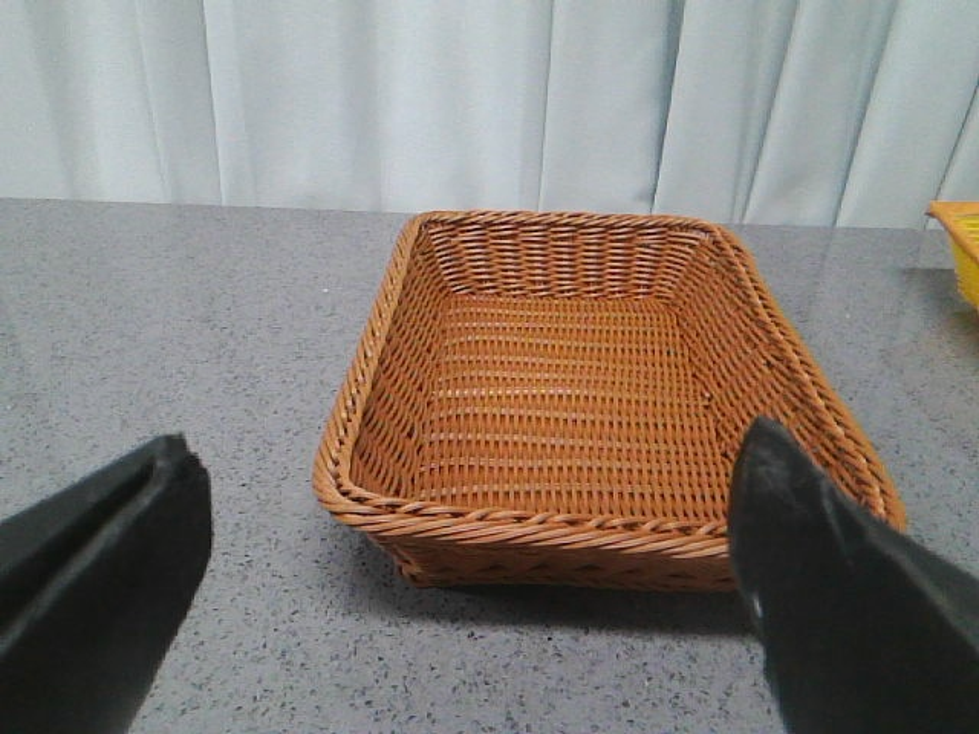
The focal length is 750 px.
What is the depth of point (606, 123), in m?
0.710
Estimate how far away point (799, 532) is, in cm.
8.5
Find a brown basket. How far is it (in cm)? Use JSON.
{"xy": [595, 398], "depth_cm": 46.2}
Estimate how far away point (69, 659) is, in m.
0.072
